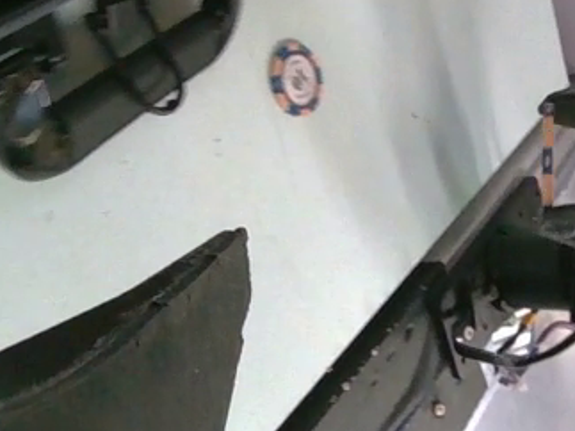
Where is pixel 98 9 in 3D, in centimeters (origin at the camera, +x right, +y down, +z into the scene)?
(-7.0, -7.8, 30.0)

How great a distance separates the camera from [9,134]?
0.886 ft

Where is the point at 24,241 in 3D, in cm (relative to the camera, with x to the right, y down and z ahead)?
(-9.5, 0.9, 30.7)

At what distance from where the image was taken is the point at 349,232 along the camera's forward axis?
0.461 metres

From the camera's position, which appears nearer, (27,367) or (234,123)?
(27,367)

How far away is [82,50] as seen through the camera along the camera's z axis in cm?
30.8

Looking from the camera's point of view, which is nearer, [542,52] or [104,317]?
[104,317]

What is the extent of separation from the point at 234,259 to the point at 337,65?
0.327m

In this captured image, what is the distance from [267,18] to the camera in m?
0.405

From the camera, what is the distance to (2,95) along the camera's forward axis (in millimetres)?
256

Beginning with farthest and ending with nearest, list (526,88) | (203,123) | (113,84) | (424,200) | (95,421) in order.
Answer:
1. (526,88)
2. (424,200)
3. (203,123)
4. (113,84)
5. (95,421)

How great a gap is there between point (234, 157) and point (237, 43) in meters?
0.057

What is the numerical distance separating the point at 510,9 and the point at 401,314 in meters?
0.304

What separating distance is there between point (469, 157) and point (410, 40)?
0.114 metres

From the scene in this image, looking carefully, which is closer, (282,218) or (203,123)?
(203,123)

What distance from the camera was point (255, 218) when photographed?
399 mm

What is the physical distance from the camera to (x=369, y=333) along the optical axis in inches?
19.08

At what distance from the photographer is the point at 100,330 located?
0.329ft

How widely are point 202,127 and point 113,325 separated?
0.907 feet

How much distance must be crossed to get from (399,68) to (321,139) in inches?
3.94

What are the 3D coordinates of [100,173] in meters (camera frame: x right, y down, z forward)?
(-0.074, -0.018, 0.331)

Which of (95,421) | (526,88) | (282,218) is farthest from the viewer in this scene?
(526,88)

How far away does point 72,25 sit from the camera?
0.993ft
